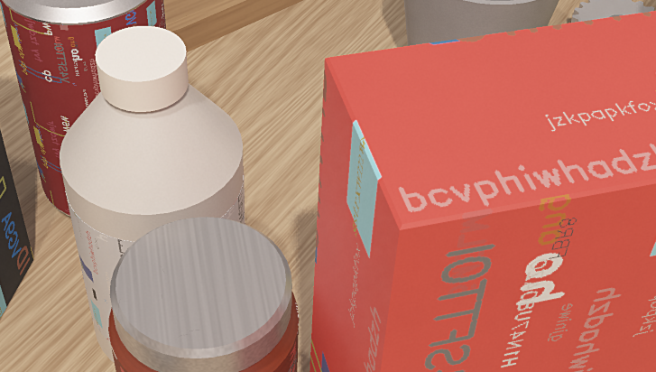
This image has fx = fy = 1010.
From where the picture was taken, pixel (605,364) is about 10.7 inches away.
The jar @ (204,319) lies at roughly 12.2 inches from the camera.
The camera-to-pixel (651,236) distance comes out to 9.3 inches.
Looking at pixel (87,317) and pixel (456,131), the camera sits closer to pixel (456,131).
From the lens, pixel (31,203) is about 19.0 inches away.
